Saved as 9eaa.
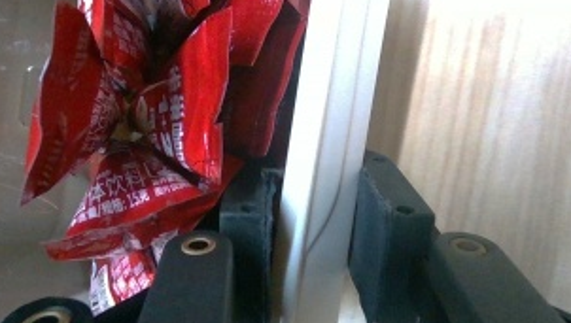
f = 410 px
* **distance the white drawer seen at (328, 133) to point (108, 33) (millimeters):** 52
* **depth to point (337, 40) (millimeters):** 82
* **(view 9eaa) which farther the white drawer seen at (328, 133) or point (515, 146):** point (515, 146)
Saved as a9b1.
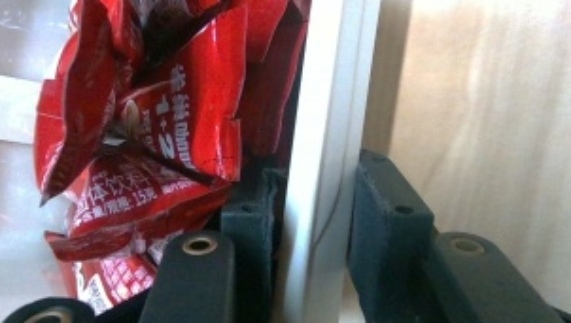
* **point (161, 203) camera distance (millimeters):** 91
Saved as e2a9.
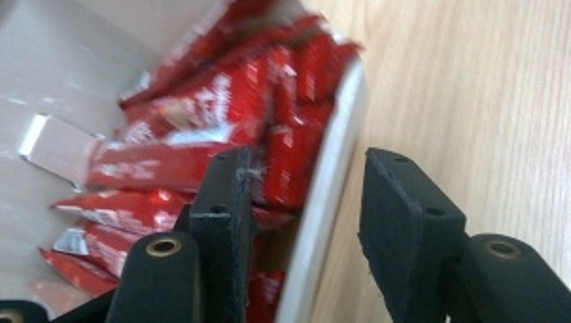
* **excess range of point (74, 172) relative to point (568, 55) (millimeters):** 37
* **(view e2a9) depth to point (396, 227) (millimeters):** 84
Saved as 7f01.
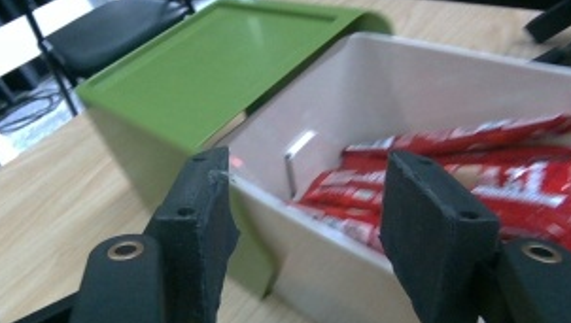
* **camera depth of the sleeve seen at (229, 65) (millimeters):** 237
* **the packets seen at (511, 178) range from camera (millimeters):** 184
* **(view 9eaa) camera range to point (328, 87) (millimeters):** 81
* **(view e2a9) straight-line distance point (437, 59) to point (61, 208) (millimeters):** 208
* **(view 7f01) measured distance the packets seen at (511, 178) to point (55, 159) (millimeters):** 416
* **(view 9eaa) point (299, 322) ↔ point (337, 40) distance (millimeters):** 57
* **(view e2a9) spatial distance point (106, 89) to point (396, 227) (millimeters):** 205
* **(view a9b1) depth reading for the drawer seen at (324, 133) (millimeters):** 81
